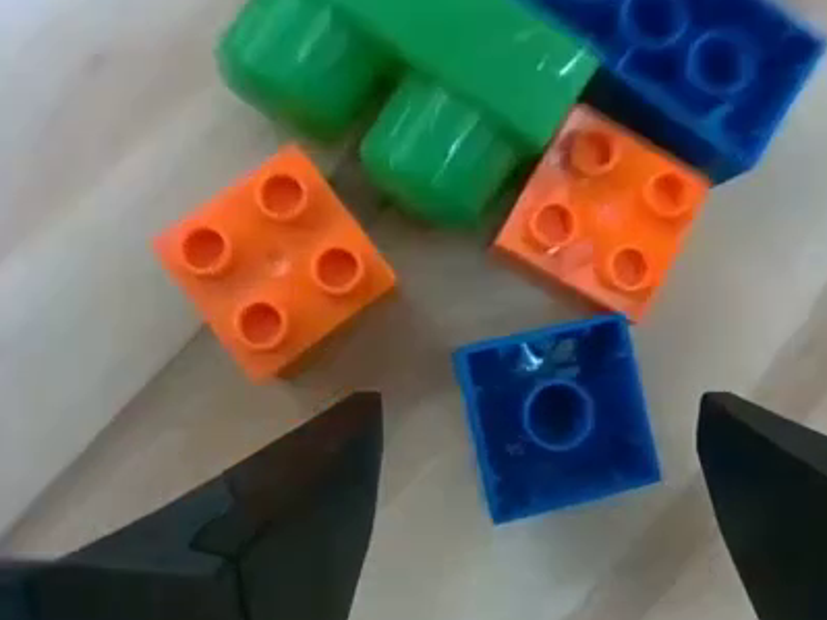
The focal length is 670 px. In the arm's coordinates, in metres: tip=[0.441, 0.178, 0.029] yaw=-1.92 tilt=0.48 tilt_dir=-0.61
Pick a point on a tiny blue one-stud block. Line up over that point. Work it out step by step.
Tiny blue one-stud block: pixel (548, 380)
Going straight down, the gripper lands at: (530, 414)
Offset right in the picture ≈ 0.002 m
Offset up in the picture ≈ 0.006 m
Picture right, in the arm's axes = (cos(yaw), sin(yaw)) = (cos(-1.92), sin(-1.92)) = (-0.342, -0.940)
Picture up, in the arm's axes = (-sin(yaw), cos(yaw)) = (0.940, -0.342)
Move = offset right × picture right + offset up × picture up = 0.002 × (-0.342, -0.940) + 0.006 × (0.940, -0.342) = (0.005, -0.004) m
Target = tip + move = (0.441, 0.178) + (0.005, -0.004) = (0.446, 0.174) m
Length of the move = √(0.005² + (-0.004)²) = 0.006 m
Lined up to begin with (within 0.02 m)? 0.006 < 0.02, so yes
